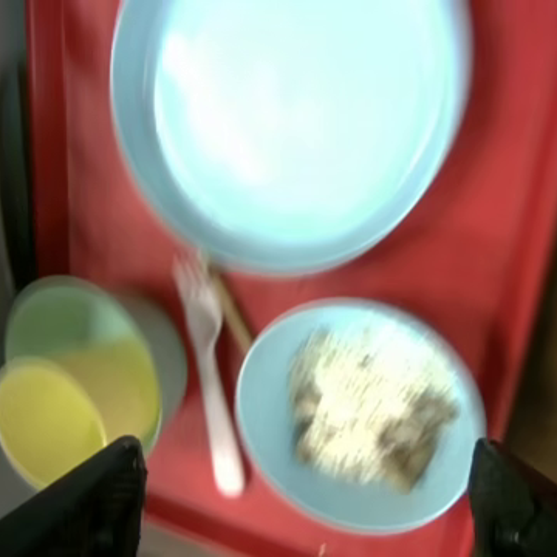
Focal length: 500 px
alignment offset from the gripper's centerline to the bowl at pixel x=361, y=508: right by 29 millimeters, down by 155 millimeters
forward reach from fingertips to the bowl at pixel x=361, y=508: 123 millimeters
